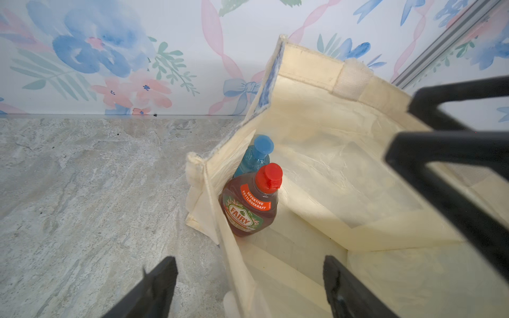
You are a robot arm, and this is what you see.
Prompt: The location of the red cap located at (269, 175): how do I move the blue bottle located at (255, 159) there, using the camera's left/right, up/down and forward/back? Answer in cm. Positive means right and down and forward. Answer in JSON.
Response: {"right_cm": 1.3, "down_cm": 1.7, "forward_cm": -7.5}

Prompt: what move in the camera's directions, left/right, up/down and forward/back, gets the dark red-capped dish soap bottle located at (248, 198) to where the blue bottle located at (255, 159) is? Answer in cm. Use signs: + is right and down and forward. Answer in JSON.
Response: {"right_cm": 1.0, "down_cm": -4.6, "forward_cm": 4.4}

